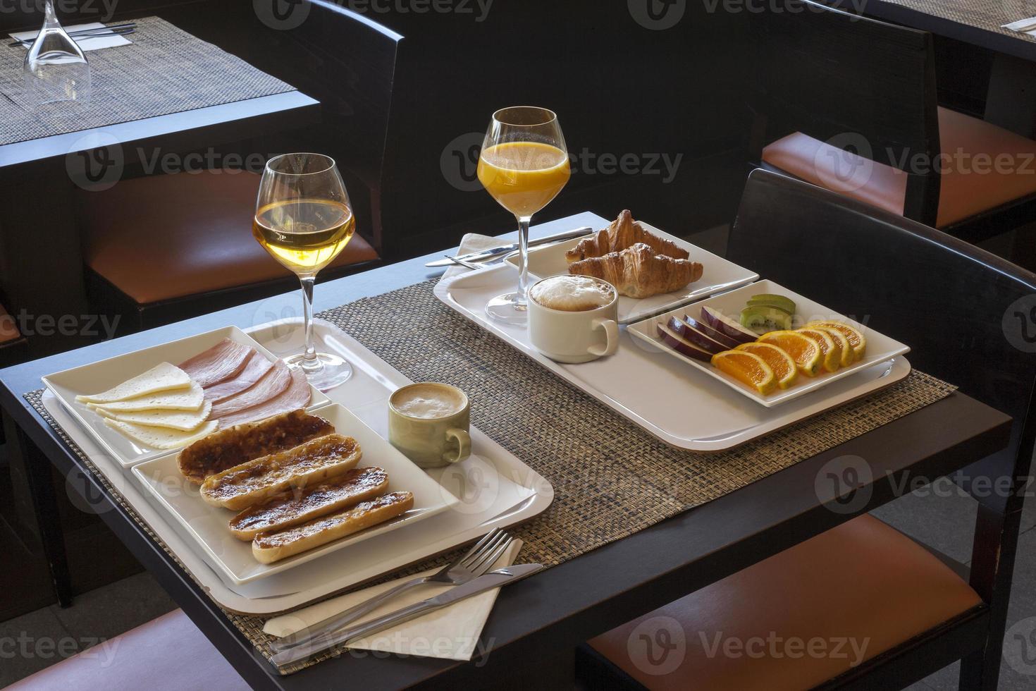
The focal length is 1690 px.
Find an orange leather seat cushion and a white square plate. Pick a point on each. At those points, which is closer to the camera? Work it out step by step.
Orange leather seat cushion: pixel (183, 236), depth ≈ 229.0 cm
White square plate: pixel (238, 549), depth ≈ 119.9 cm
Compare the depths: 119.9 < 229.0
Closer to the camera: white square plate
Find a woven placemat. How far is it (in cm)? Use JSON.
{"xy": [573, 436], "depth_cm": 136.8}
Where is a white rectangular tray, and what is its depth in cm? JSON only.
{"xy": [367, 556], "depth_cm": 121.5}
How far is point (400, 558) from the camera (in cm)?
120.9
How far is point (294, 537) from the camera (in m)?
1.190
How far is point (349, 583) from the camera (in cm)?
118.7
